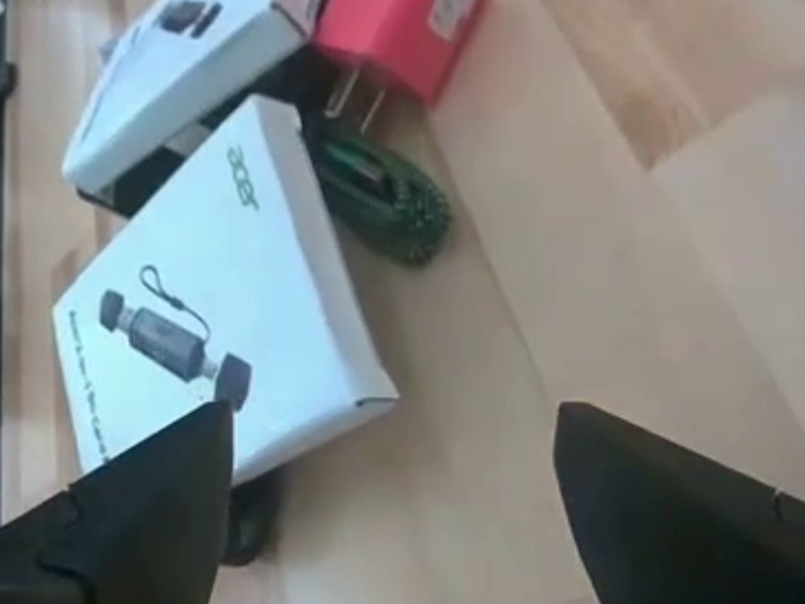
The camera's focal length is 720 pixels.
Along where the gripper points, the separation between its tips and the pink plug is 0.117 m.
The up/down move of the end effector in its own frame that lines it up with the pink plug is 0.063 m up.
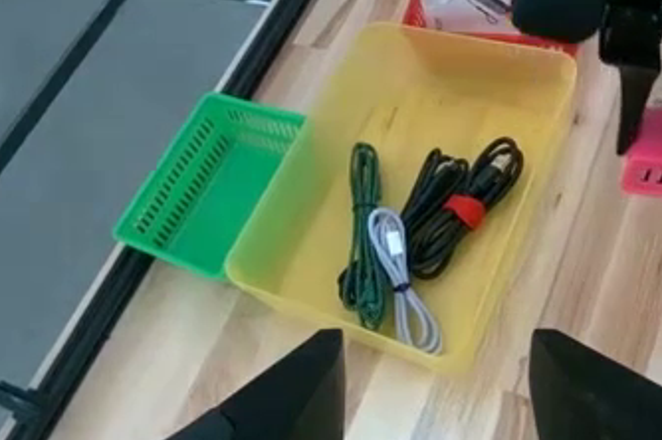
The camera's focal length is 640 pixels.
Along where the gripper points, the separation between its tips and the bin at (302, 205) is 0.411 m.
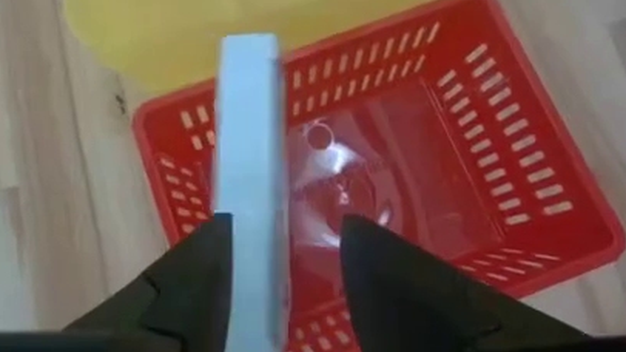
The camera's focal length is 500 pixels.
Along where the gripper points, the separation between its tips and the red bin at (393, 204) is 0.112 m.
